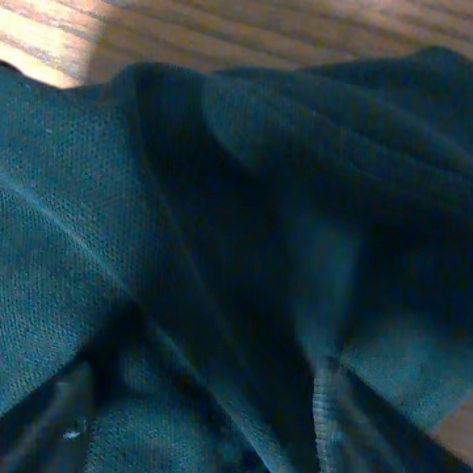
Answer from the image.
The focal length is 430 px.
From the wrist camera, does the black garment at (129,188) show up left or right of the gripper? Left
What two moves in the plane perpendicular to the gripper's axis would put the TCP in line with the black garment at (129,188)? Left 15 mm; up 45 mm
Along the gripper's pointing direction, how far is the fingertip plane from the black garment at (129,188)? 7 mm
